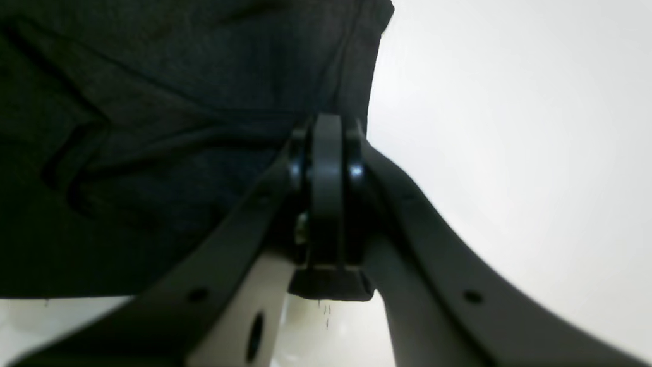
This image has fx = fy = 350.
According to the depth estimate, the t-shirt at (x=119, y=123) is 17.9 centimetres from the camera.
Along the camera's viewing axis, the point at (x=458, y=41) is 19.8 centimetres out.
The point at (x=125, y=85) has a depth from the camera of 17.8 centimetres.
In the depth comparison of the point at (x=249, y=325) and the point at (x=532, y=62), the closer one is the point at (x=249, y=325).
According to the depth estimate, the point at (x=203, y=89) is 18.1 centimetres from the camera.
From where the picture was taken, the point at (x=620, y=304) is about 19.9 centimetres away.
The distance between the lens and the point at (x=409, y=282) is 7.0 centimetres.
